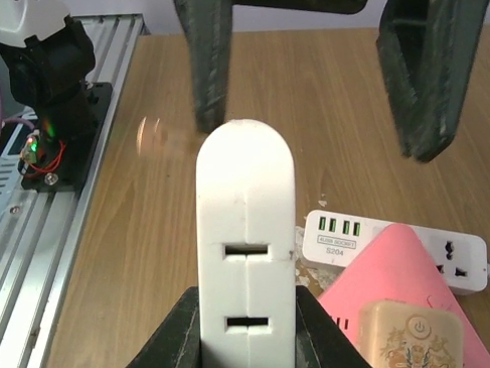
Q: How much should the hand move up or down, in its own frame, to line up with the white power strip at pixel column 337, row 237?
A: Move the gripper 14 centimeters down.
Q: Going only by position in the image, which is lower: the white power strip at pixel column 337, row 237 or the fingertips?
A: In the image, the fingertips appear lower than the white power strip at pixel column 337, row 237.
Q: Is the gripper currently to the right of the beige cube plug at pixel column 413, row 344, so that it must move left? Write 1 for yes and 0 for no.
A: 0
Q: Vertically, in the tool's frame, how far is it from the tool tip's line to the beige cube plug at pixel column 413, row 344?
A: Around 13 centimeters down, I think.
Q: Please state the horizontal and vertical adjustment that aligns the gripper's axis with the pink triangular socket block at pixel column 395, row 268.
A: Move 12 centimeters right and 13 centimeters down.
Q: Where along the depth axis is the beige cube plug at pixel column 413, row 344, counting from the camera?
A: It's 24 centimeters away.
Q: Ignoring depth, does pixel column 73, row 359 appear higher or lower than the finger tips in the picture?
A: In the picture, pixel column 73, row 359 appears lower than the finger tips.
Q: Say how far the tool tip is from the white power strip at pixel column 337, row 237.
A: 28 centimeters, roughly.
